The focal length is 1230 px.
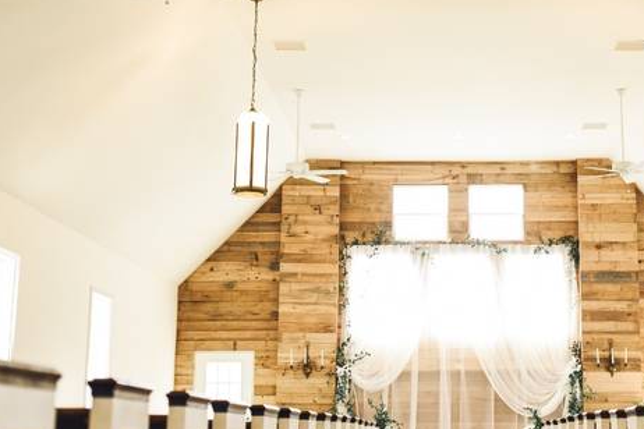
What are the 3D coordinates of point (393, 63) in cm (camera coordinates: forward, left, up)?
(1163, -68, 143)

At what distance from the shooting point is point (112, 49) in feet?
30.4

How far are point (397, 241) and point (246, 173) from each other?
690 cm

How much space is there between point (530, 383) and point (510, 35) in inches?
244

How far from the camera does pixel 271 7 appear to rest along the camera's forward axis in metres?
10.0

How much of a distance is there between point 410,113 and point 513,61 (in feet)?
7.87

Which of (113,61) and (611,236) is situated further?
(611,236)

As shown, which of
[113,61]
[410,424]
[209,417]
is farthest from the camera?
[410,424]

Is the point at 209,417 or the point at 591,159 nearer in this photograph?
the point at 209,417

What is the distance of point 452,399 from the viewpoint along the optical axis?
51.7ft

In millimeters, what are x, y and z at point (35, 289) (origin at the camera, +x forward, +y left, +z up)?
(10964, 2447, -629)

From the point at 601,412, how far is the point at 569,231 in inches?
309

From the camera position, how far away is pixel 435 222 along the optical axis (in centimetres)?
1614

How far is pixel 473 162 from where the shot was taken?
16.2 metres

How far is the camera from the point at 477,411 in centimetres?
1571

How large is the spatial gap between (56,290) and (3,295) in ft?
3.39

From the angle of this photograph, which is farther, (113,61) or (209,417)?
(113,61)

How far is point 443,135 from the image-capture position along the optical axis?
14788mm

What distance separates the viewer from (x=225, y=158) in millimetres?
13404

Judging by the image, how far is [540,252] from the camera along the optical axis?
621 inches

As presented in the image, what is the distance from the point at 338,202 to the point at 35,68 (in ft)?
25.4

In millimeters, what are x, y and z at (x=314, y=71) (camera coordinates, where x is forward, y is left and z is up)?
(11987, 75, 1389)

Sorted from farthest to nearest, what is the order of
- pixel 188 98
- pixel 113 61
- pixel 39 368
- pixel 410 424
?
pixel 410 424
pixel 188 98
pixel 113 61
pixel 39 368
